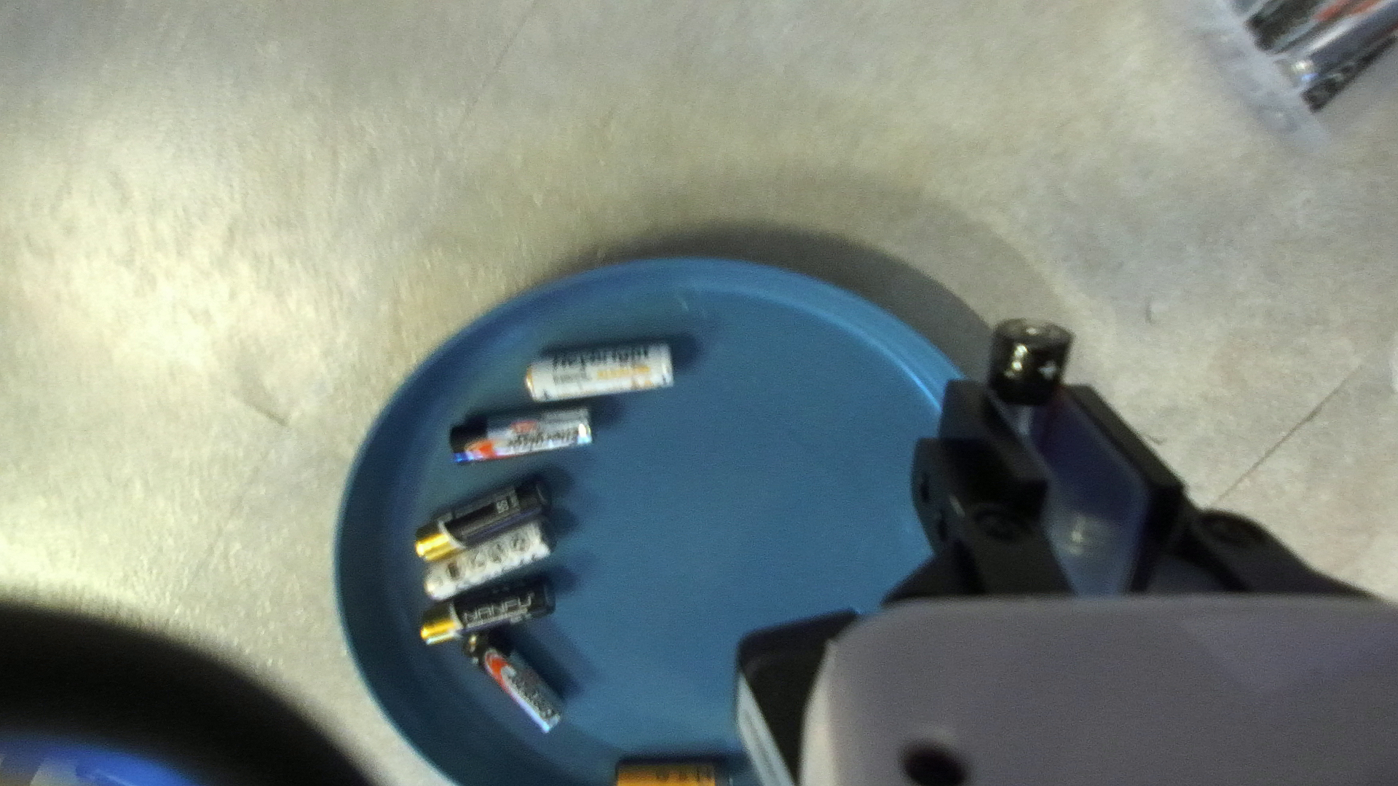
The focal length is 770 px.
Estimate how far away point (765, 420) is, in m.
0.278
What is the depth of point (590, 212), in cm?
25.3
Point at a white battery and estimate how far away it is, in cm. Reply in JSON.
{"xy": [609, 370], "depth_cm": 25.6}
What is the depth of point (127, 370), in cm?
26.7
